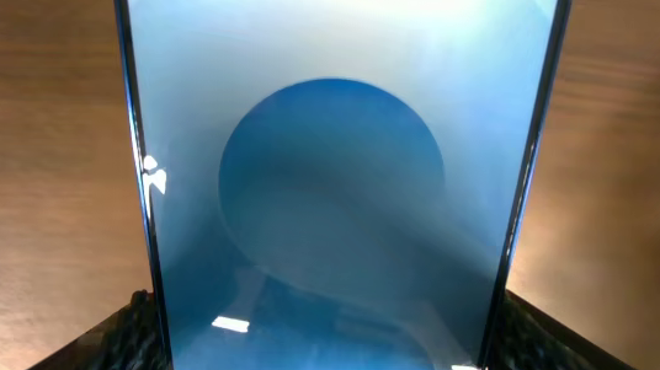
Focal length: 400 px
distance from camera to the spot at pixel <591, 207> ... 293 mm
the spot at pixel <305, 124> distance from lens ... 78 mm
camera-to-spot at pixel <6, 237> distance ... 232 mm
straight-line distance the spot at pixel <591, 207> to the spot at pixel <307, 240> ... 286 mm
